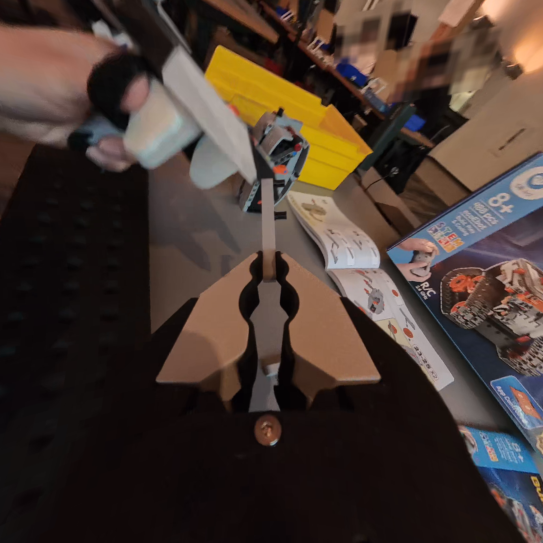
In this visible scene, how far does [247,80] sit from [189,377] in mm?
581

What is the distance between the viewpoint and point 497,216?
1.031 feet

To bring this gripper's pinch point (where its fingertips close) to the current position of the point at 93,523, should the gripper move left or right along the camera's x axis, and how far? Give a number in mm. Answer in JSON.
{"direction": "left", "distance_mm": 28}

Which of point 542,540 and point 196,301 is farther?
point 542,540

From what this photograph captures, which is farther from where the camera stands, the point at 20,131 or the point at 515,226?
the point at 515,226

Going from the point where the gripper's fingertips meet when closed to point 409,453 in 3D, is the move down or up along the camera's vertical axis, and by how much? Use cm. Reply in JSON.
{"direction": "down", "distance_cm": 5.0}

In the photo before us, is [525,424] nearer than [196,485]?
No

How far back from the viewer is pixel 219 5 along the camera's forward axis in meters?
1.081

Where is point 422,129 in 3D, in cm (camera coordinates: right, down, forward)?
(149.6, -140.3, 225.8)

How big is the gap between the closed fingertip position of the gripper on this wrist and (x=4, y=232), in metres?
0.191

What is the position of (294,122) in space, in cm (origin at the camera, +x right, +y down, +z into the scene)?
(2.8, -17.9, 27.3)

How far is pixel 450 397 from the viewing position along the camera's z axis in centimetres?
28.2

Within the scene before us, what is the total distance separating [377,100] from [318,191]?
6.670 ft

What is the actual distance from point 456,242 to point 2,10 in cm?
204.1

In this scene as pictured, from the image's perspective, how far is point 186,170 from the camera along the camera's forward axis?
33.0cm

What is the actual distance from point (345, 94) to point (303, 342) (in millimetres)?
3088

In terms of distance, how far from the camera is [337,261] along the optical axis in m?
0.335

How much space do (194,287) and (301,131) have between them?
12.39 inches

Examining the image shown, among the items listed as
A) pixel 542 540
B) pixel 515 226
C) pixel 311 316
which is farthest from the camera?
pixel 515 226

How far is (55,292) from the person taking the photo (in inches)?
6.07

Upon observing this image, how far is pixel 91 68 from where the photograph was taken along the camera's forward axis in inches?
4.90

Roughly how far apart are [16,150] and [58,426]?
266mm

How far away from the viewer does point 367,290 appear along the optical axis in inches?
12.89

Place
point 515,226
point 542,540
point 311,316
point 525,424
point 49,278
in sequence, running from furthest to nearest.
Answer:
point 515,226 → point 525,424 → point 542,540 → point 49,278 → point 311,316

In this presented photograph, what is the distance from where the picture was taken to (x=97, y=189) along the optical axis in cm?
21.8

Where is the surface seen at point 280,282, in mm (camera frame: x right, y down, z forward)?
(5, 6, 121)

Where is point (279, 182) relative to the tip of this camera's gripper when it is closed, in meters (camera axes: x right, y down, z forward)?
(0.008, -0.057, 0.026)
